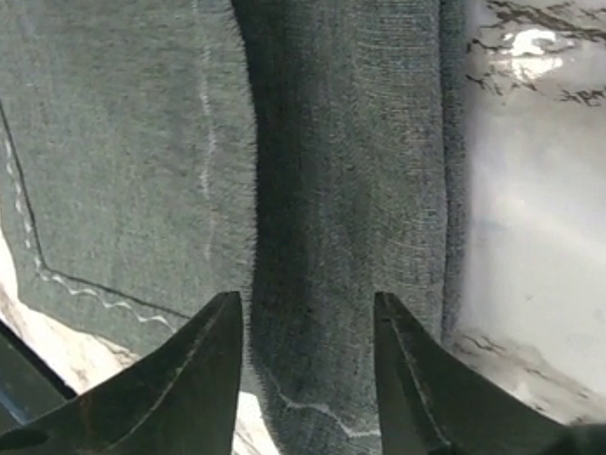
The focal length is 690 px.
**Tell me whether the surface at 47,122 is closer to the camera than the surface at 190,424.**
No

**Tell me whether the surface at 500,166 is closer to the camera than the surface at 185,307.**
Yes

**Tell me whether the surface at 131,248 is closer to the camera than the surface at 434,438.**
No

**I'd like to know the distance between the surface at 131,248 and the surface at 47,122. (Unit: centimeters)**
6.5 cm

